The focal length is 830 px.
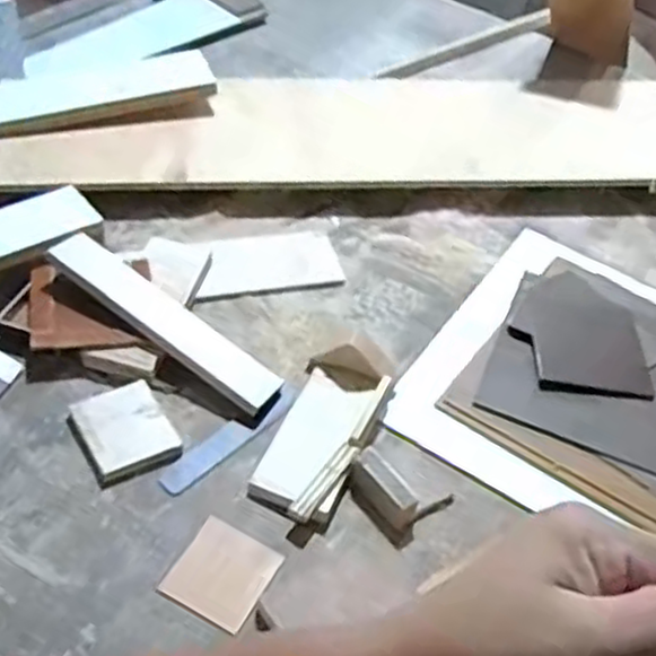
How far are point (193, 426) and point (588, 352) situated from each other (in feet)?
1.230

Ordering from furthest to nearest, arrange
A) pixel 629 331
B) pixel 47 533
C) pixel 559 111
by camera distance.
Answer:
pixel 559 111, pixel 629 331, pixel 47 533

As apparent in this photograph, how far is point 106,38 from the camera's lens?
42.01 inches

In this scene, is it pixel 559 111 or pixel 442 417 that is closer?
pixel 442 417

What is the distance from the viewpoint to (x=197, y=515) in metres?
0.634

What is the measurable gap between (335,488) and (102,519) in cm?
18.3

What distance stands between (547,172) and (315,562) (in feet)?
1.849

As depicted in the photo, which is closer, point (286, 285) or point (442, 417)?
point (442, 417)

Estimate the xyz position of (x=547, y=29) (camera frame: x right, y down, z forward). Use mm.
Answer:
(317, -432, 1259)

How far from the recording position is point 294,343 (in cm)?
77.7

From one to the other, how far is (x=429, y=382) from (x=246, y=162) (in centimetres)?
33.3

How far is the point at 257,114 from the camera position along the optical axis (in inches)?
38.03

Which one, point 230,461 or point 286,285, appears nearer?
point 230,461

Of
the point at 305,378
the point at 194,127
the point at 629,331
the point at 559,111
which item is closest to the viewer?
the point at 305,378

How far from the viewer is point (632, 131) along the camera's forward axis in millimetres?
1048

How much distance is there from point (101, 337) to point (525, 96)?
65.0 centimetres

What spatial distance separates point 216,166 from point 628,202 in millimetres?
470

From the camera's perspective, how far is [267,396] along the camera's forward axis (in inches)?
28.71

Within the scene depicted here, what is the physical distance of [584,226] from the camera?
0.945 meters

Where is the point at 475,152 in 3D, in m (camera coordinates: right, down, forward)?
(0.168, -0.199, 0.976)

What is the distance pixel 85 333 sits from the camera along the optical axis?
0.723 meters

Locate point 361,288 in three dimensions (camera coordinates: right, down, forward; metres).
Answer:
(0.034, -0.039, 0.842)

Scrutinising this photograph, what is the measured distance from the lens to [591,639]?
26.5cm
